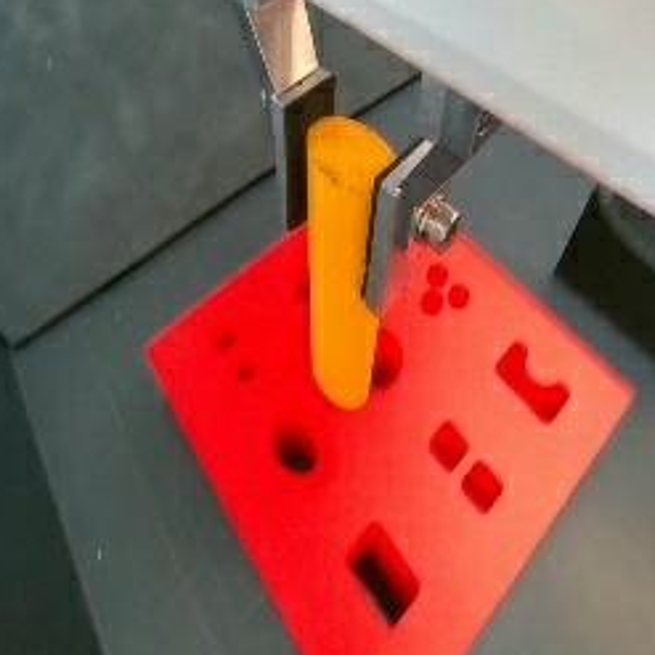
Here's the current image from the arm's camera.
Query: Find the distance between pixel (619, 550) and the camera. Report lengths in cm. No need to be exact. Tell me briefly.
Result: That's 27 centimetres.
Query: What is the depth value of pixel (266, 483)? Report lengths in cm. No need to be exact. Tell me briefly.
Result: About 24 centimetres.
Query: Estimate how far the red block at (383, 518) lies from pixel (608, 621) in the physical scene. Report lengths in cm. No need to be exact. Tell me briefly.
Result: Roughly 15 centimetres.
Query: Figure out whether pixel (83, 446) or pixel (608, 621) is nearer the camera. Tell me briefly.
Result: Pixel (608, 621) is closer to the camera.
